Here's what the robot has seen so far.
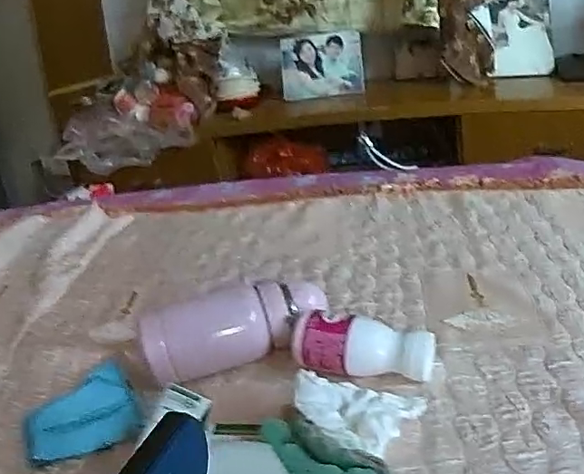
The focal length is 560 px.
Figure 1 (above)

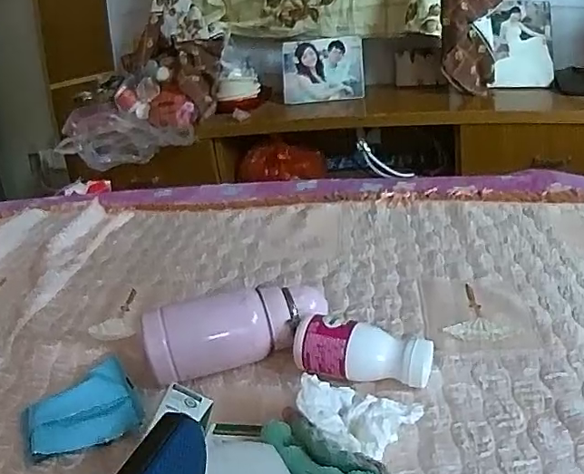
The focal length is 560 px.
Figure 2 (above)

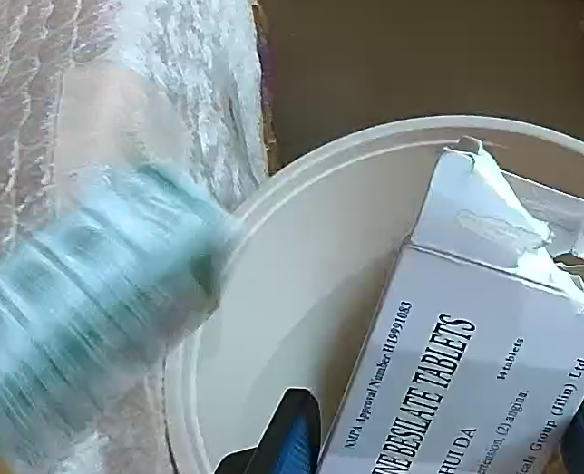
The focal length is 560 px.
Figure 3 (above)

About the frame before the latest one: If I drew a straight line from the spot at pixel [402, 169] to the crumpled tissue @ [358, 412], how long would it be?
~4.3 ft
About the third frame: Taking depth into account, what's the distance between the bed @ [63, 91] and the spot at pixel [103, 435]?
~0.6 ft
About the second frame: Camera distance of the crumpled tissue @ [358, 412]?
1.2 ft or so.
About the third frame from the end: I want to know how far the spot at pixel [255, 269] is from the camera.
Depth: 2.2 ft.
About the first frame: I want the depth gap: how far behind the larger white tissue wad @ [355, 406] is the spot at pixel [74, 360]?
The spot at pixel [74, 360] is 0.6 ft farther back.
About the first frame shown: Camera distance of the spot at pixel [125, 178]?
That's 5.6 ft.
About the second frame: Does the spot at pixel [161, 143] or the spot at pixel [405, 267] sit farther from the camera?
The spot at pixel [161, 143] is the more distant one.
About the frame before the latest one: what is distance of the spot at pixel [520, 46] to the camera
Roughly 5.2 ft.
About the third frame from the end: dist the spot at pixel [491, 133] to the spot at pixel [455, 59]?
0.8 ft or so.
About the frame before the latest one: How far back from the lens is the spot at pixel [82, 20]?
Close to 6.3 ft.
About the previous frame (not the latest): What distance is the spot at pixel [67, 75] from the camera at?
Estimated at 6.7 ft.
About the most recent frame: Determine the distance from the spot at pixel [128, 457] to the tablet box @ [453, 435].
Best guess: 0.4 ft.
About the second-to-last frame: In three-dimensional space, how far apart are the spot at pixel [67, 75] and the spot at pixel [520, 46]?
Approximately 5.5 ft.
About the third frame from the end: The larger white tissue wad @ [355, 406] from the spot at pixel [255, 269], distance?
Roughly 1.0 ft.
